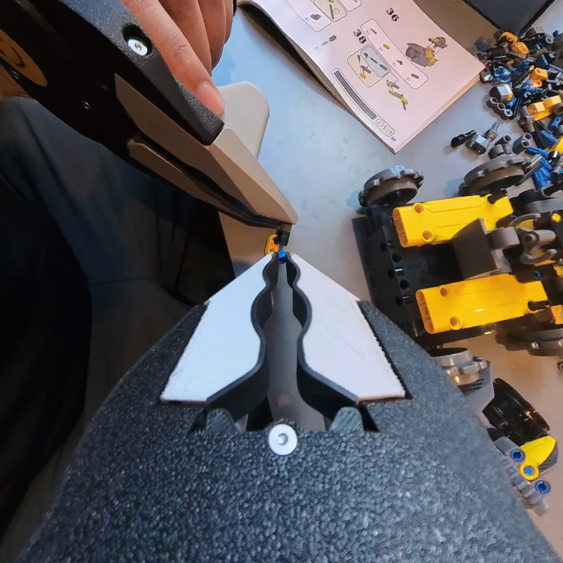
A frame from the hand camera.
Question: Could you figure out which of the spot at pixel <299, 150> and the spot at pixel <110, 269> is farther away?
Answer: spot at pixel <110, 269>

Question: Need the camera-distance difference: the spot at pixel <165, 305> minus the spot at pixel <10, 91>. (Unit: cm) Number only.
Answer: -41.2

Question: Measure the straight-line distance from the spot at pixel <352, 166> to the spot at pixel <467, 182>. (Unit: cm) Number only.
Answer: 7.9

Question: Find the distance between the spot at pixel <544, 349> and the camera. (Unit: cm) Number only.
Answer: 14.6

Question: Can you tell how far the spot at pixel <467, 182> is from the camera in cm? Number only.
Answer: 17.2

